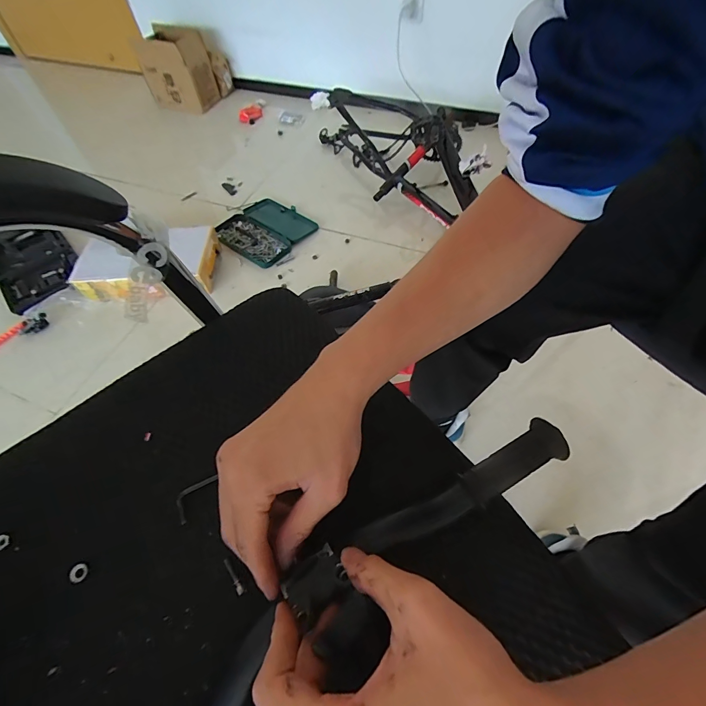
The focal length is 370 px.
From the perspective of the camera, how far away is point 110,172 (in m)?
1.30

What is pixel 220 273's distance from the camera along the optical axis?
3.393 feet

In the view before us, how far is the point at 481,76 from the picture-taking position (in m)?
1.41

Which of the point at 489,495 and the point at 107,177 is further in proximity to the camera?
the point at 107,177

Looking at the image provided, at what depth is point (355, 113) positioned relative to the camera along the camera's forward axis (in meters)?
1.59

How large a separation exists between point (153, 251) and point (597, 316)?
0.42 m

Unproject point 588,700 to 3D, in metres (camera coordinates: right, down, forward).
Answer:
(0.091, 0.134, 0.142)

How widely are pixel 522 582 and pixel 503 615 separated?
0.083ft

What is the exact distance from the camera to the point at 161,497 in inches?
11.50

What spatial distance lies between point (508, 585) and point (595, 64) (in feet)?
1.04

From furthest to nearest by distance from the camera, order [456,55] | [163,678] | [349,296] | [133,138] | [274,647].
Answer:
[456,55]
[133,138]
[349,296]
[163,678]
[274,647]

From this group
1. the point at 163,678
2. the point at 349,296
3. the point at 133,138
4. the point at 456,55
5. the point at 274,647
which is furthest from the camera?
the point at 456,55

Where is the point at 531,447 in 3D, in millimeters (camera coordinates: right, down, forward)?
(137, 72, 281)

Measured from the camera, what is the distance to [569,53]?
203mm

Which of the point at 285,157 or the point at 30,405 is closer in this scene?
the point at 30,405

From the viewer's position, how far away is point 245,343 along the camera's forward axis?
1.196 ft

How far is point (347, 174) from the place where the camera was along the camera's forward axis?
1381mm

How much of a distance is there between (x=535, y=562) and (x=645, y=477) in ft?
1.98

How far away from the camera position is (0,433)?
76.0cm

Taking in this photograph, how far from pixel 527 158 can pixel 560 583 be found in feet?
0.94

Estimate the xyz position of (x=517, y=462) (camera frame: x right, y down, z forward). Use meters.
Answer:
(0.124, 0.082, 0.276)

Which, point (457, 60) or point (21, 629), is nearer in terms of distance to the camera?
point (21, 629)

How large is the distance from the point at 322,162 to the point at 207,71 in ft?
2.18
